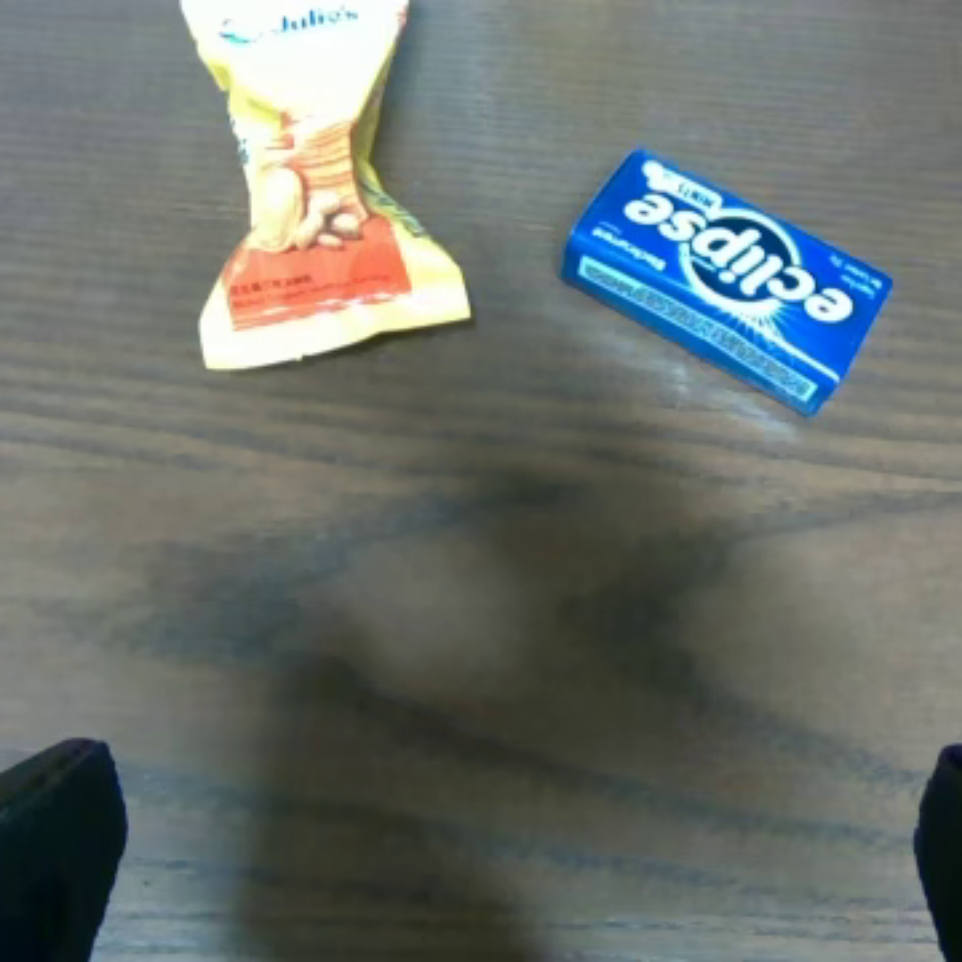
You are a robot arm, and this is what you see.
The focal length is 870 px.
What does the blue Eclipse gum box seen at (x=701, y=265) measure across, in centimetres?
~4 cm
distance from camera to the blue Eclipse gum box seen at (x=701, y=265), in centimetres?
~22 cm
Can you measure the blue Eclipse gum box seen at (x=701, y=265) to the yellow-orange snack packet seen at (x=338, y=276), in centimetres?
~9 cm
